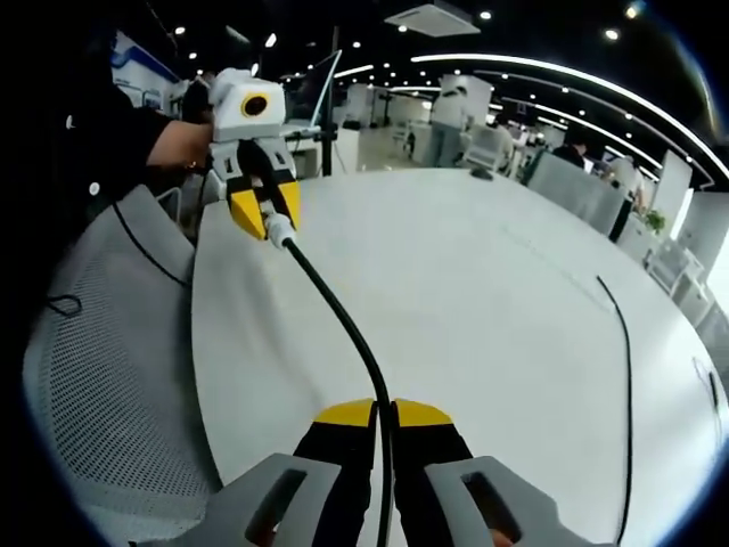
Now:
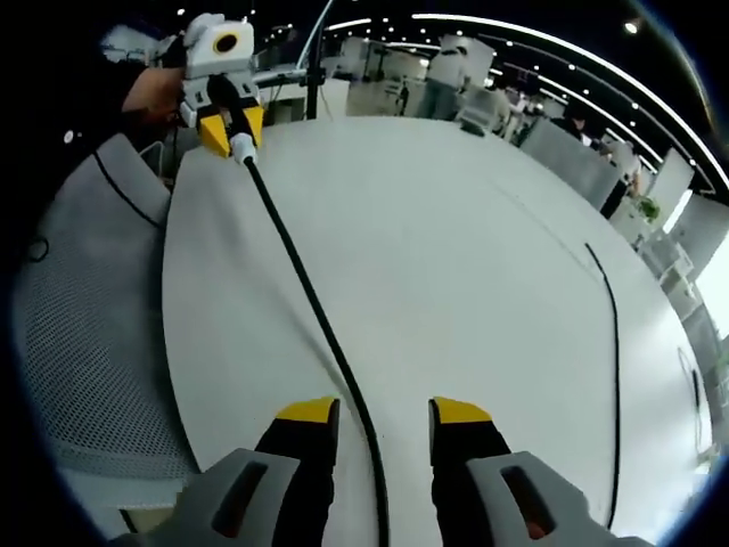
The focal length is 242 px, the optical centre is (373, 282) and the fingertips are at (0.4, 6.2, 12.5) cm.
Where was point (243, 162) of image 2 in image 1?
[281, 244]
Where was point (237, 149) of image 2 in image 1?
[273, 231]
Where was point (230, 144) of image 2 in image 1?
[265, 225]
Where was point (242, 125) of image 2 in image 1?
[277, 204]
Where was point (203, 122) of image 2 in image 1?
[234, 197]
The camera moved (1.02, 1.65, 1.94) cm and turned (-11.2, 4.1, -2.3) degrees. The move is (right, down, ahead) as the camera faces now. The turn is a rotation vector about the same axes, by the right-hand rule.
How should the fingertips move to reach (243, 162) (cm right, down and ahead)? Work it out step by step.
Match in image 1: (281, 244)
Lens distortion: too large to triangulate
Depth by eye ≈ 15.5 cm
Right of the camera ≈ -10.4 cm
Down from the camera ≈ -9.6 cm
From the fingertips = (right, down, depth) − fingertips = (-10.4, -9.6, 15.5) − (0.4, 6.2, 12.5) = (-10.8, -15.8, 3.0) cm
Is that point where the fingertips would close? no
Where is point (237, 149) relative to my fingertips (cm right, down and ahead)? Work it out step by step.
Match in image 1: (273, 231)
Lens distortion: too large to triangulate
Depth by eye ≈ 15.3 cm
Right of the camera ≈ -11.2 cm
Down from the camera ≈ -10.9 cm
From the fingertips = (right, down, depth) − fingertips = (-11.2, -10.9, 15.3) − (0.4, 6.2, 12.5) = (-11.6, -17.1, 2.8) cm
Is that point where the fingertips would close? no
